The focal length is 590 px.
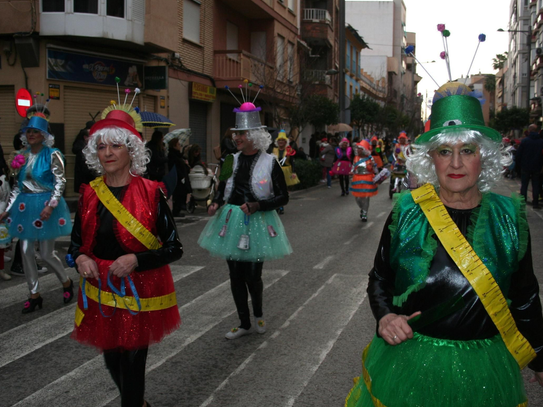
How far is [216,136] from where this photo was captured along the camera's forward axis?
23534mm

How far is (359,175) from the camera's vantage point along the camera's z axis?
42.8ft

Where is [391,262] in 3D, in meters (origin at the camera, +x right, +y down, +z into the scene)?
(0.48, 0.24, 2.40)

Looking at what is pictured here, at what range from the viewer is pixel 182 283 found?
7.30 meters

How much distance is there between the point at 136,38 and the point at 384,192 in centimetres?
1052

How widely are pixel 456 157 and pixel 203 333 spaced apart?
140 inches

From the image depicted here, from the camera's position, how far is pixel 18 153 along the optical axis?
6306mm

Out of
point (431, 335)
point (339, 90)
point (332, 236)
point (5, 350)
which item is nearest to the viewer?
point (431, 335)

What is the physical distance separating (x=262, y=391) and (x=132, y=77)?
1446 centimetres

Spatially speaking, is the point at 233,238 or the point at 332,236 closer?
the point at 233,238

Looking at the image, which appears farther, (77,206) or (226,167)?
(226,167)

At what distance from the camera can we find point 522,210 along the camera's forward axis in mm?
2372

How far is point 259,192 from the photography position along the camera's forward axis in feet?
17.4

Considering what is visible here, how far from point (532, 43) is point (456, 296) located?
2446 inches

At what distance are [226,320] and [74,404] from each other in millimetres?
2085

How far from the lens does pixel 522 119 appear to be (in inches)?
2045

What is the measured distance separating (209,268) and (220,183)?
2662mm

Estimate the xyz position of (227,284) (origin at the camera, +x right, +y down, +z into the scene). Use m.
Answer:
(-0.54, 0.99, 7.26)

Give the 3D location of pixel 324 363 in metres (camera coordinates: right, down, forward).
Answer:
(0.41, 1.24, 4.62)

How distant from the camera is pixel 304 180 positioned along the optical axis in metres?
21.9

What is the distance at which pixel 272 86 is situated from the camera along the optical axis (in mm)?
23005

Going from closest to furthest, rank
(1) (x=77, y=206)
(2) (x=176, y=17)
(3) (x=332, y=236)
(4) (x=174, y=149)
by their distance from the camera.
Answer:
(1) (x=77, y=206) → (3) (x=332, y=236) → (4) (x=174, y=149) → (2) (x=176, y=17)
